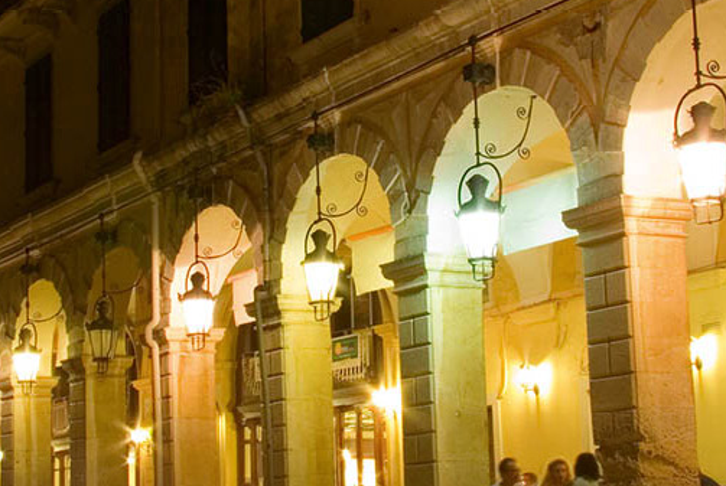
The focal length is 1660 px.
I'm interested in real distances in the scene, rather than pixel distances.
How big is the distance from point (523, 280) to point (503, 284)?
0.66 meters

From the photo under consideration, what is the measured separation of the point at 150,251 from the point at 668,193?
8759mm

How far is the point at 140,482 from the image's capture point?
27.9m

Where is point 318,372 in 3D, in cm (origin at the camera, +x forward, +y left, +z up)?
(1739, 47, -136)

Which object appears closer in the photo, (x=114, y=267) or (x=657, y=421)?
(x=657, y=421)

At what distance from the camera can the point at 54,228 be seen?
912 inches

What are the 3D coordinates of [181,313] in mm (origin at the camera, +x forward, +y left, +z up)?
(19788, 2164, -840)

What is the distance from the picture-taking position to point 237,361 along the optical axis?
26.0 metres

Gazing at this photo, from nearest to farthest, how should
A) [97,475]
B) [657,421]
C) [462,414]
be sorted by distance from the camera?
1. [657,421]
2. [462,414]
3. [97,475]

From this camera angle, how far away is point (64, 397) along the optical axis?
29119mm

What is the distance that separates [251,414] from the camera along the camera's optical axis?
83.5ft

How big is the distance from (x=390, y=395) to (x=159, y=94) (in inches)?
219

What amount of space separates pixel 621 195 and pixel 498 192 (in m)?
1.29

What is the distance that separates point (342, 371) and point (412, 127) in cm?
886

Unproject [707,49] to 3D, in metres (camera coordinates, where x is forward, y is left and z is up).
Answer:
(13.30, -2.76, 1.55)

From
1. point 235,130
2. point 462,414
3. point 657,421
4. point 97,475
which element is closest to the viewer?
point 657,421

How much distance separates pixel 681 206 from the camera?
13.1 meters

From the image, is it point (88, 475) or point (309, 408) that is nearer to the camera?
point (309, 408)

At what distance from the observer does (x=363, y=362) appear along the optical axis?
2343 cm

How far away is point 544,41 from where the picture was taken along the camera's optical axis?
46.0 feet

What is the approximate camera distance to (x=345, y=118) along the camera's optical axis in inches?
658

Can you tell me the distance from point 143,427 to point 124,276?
6129 mm

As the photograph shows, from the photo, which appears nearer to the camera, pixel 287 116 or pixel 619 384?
pixel 619 384
